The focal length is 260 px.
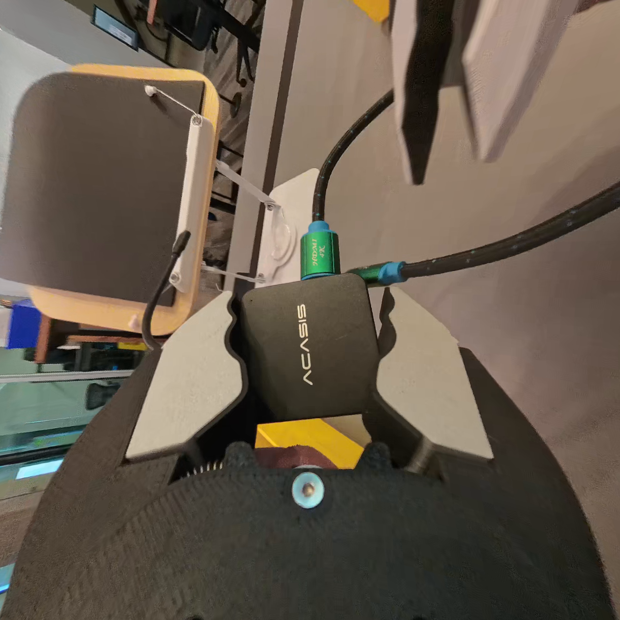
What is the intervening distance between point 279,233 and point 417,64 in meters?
0.38

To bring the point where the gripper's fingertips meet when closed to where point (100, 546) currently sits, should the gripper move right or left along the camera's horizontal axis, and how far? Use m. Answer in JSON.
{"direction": "left", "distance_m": 0.036}

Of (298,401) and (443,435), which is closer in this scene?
(443,435)

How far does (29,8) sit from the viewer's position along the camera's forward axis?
3.96 metres

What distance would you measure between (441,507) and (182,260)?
0.33m

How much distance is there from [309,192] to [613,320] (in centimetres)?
37.1

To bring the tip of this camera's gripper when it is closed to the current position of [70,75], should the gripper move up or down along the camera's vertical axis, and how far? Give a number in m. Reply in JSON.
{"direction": "up", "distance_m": 0.302}

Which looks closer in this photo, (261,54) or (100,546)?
(100,546)

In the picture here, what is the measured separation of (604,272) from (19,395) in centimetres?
640.0

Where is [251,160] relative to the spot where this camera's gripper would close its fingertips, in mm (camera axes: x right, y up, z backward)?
(-138, 342, -470)

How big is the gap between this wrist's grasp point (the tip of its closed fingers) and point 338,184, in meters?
0.28

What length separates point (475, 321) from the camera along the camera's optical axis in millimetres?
219

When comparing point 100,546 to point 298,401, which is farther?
point 298,401

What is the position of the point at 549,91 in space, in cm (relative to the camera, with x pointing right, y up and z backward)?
(17.9, 16.4, -19.5)

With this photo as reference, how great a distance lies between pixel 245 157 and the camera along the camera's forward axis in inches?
25.43

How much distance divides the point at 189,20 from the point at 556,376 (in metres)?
3.35

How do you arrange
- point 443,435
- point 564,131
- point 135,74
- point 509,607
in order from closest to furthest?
point 509,607
point 443,435
point 564,131
point 135,74

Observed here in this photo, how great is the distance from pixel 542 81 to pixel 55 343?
1962mm

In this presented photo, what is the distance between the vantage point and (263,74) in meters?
0.60

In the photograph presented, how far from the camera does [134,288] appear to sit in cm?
33.2

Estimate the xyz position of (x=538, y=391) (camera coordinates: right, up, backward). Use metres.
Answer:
(0.162, -0.057, -0.184)

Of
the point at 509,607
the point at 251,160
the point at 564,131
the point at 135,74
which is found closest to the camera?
the point at 509,607

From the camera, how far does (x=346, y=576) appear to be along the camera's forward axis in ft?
0.13

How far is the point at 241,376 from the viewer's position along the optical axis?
7.7 centimetres

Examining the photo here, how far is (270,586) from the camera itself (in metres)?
0.04

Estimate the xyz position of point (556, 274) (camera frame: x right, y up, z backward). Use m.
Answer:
(0.173, 0.025, -0.183)

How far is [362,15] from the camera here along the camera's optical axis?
362 mm
